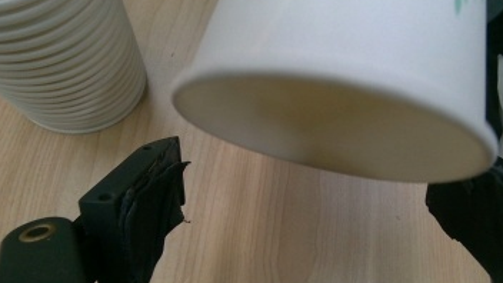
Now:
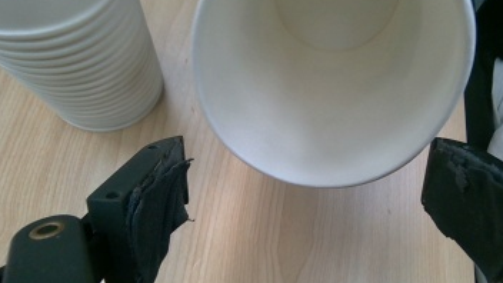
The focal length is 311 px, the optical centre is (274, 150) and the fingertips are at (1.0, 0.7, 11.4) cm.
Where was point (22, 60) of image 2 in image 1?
out of view
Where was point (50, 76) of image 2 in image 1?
[6, 66]
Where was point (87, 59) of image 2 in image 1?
[52, 44]
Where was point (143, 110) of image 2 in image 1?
[124, 109]
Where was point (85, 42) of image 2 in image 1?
[47, 20]
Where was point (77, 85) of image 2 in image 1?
[42, 77]
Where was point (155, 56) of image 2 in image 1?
[136, 49]
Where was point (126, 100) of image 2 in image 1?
[103, 97]
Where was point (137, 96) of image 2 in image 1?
[117, 92]
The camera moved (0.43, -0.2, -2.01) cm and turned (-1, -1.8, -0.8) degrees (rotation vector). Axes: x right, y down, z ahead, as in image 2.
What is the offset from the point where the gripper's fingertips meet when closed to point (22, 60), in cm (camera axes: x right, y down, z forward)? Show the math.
In image 1: out of view, so can't triangulate
Depth by eye ≈ 12.6 cm
Right of the camera = (x - centre x) · depth / focal length = (22 - 274) · 12.6 / 311 = -10.2 cm
Down from the camera = (y - centre y) · depth / focal length = (60 - 150) · 12.6 / 311 = -3.6 cm
Offset = (right, down, depth) - fingertips = (-10.2, -3.6, 12.6) - (1.0, 0.7, 11.4) = (-11.2, -4.3, 1.2) cm
If I closed now, would that point be between the fingertips? no
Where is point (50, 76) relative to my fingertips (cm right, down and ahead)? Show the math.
In image 1: (6, 66)
Lens distortion: small
With the camera's turn undone = (6, 66) rotated by (1, 1.8, 0.8) degrees = (23, 59)
Parallax in x = 23 - 50 = -27 px
Pixels from centre = 23 - 274 = -251 px
Depth = (focal length · move right - pixels from centre · move ahead) / parallax = (311 · 0.43 - (-251) · (-2.01)) / (-27) = (133.73 - 504.51) / (-27) = -370.78 / (-27) = 13.7 cm
Right of the camera = (x - centre x) · depth / focal length = (50 - 274) · 13.7 / 311 = -9.9 cm
Down from the camera = (y - centre y) · depth / focal length = (76 - 150) · 13.7 / 311 = -3.3 cm
Offset = (right, down, depth) - fingertips = (-9.9, -3.3, 13.7) - (1.0, 0.7, 11.4) = (-10.9, -4.0, 2.3) cm
If I closed now, would that point be between the fingertips? no
